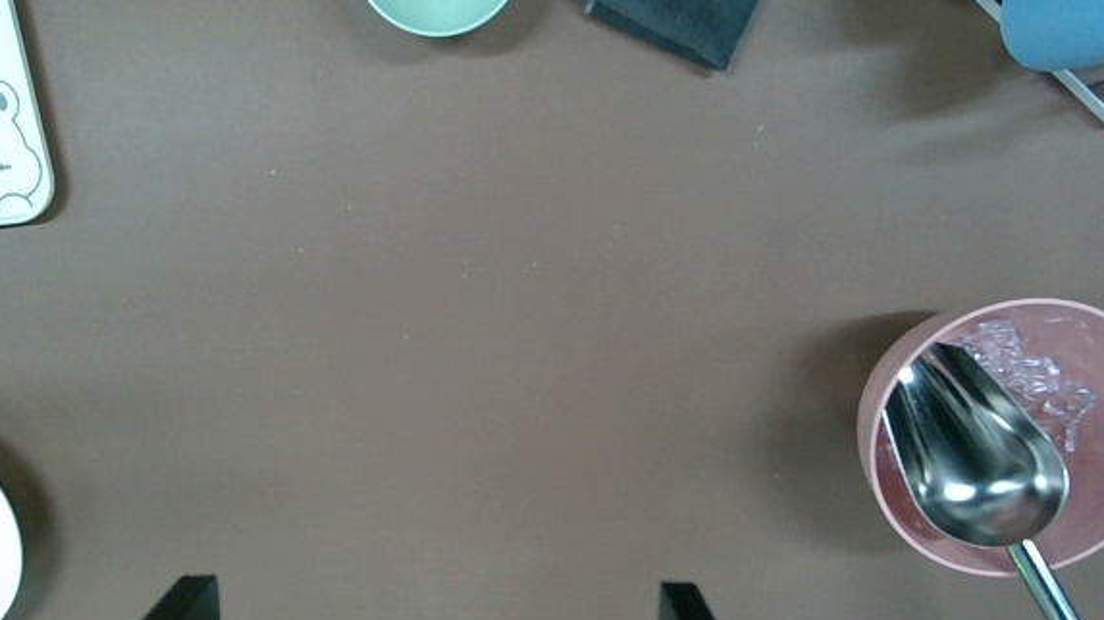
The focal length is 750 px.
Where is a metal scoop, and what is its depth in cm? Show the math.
Position in the image: (983, 468)
Opposite edges: (975, 546), (1062, 461)
Apparent span = √((1062 − 975)² + (546 − 461)²) = 122 px
Physical span ≈ 8.4 cm
Depth = focal length × physical span / apparent span = 750 × 8.4 / 122 = 51.6 cm
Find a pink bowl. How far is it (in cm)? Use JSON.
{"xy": [1064, 332], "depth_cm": 53.6}
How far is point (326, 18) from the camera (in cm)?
56.1
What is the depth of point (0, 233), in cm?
60.6
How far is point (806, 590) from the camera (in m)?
0.633
